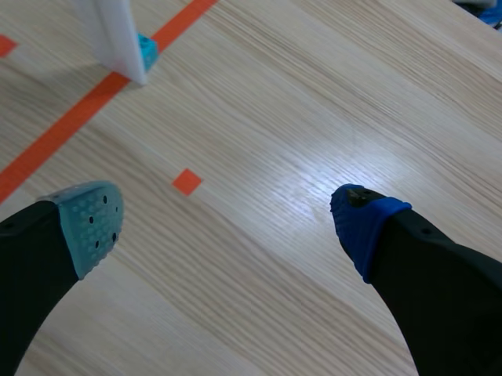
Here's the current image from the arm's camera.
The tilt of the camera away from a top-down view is 18 deg.
